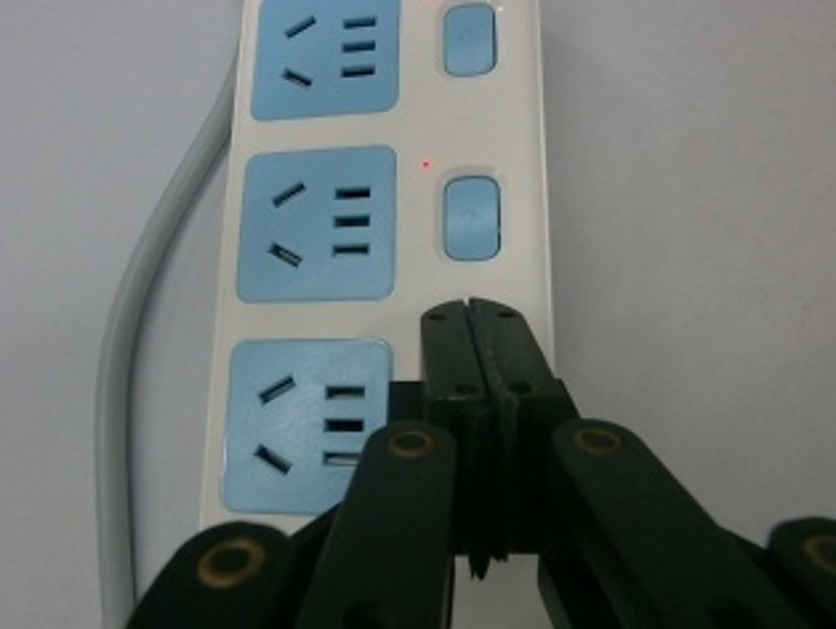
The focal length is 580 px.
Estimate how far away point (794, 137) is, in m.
0.143
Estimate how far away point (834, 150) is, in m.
0.141
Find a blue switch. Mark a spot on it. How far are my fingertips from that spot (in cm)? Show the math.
Where the fingertips would meet: pixel (470, 348), depth ≈ 11.4 cm
Blue switch: pixel (469, 214), depth ≈ 12.1 cm
Ahead = object depth - fingertip depth = 12.1 - 11.4 = 0.7 cm
Right of the fingertips ≈ 0.1 cm
Down from the fingertips ≈ -2.7 cm
Straight-line distance = sqrt(ahead^2 + right^2 + down^2) = sqrt(0.7^2 + 0.1^2 + (-2.7)^2) = 2.8 cm
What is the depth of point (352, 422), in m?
0.115
